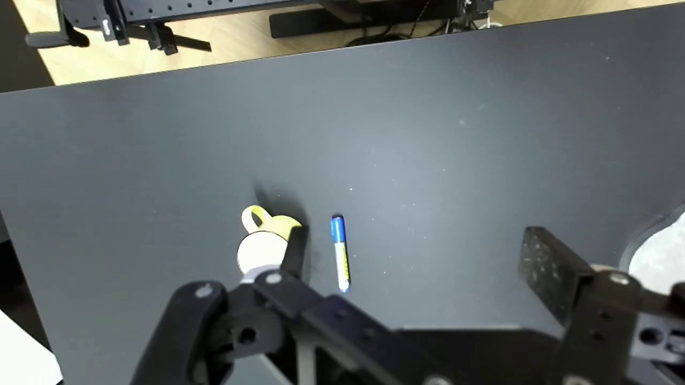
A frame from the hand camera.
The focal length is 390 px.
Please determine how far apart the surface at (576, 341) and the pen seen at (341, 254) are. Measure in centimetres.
56.8

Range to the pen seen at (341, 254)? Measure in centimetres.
64.3

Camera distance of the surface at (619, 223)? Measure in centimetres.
56.9

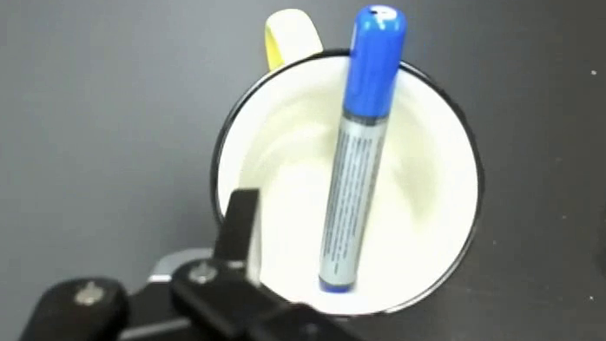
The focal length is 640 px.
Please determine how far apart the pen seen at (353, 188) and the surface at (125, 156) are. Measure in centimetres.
14.8

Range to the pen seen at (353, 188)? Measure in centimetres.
19.7

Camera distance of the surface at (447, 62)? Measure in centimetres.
32.1

